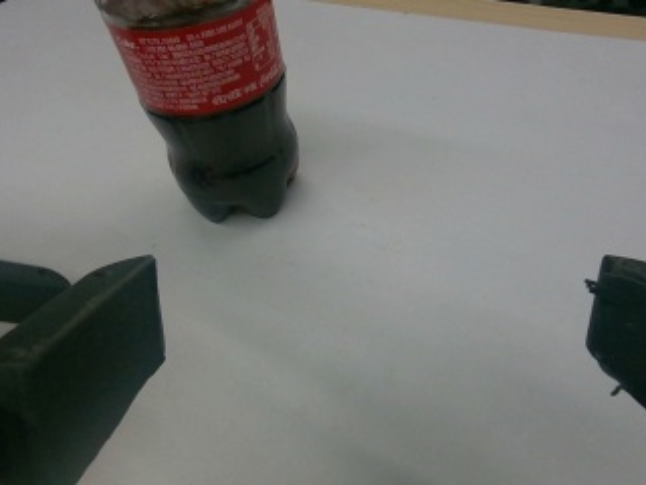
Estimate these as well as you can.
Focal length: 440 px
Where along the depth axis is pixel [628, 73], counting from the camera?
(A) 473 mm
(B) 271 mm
B
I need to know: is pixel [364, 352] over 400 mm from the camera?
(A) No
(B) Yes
A
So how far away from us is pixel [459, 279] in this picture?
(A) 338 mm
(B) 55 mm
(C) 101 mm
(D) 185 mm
D
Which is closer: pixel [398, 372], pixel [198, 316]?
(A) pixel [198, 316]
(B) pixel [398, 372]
B
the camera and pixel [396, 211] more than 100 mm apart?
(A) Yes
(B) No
A
